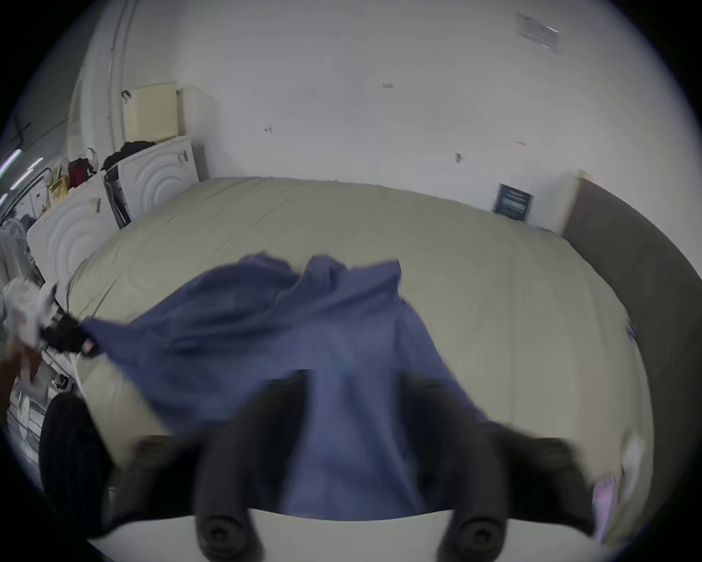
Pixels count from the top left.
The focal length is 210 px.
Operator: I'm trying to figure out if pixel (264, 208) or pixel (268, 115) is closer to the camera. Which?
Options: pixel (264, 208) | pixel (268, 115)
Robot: pixel (264, 208)
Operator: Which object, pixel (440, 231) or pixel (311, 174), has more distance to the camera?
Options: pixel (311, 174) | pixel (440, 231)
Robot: pixel (311, 174)
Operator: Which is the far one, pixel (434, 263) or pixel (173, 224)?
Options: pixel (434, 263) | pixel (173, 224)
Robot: pixel (173, 224)
